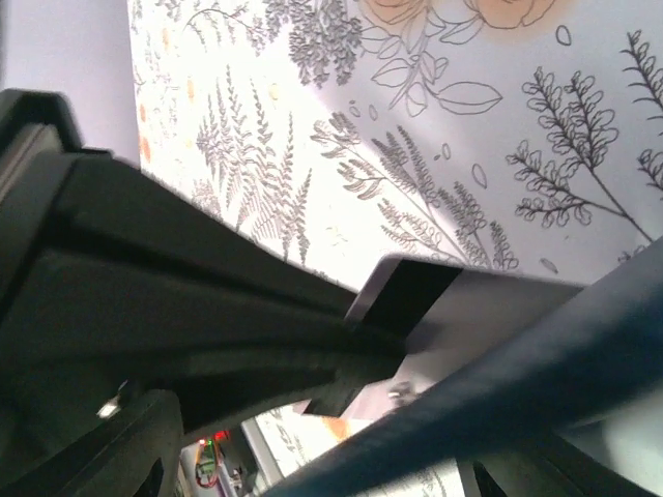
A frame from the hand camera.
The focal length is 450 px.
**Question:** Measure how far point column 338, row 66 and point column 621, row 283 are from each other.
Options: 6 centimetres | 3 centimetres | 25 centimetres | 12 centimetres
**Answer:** 12 centimetres

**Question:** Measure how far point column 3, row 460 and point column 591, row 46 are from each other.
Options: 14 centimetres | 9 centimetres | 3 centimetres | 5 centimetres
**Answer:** 14 centimetres

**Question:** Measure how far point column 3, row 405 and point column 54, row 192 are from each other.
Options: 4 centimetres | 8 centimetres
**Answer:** 4 centimetres

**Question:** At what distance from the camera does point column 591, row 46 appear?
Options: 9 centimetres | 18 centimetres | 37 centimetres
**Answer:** 9 centimetres

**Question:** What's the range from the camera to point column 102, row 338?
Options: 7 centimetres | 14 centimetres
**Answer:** 7 centimetres

